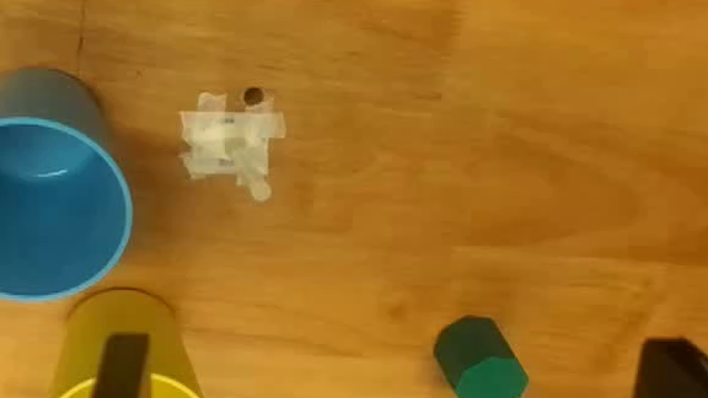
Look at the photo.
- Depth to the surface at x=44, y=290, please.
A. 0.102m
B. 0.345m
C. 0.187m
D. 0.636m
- B
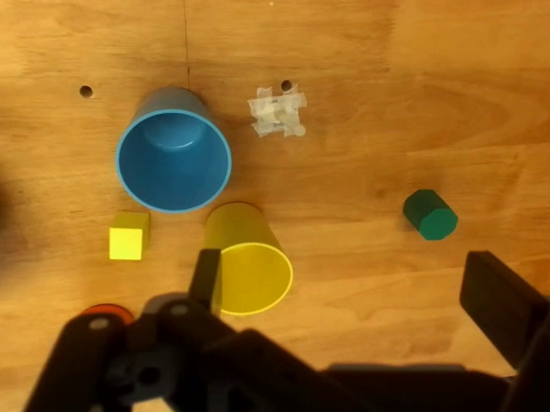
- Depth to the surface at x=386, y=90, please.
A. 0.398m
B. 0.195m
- A
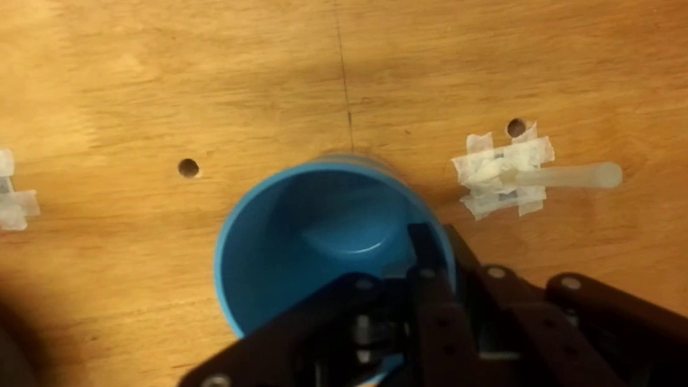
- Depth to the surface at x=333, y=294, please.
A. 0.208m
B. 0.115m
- B
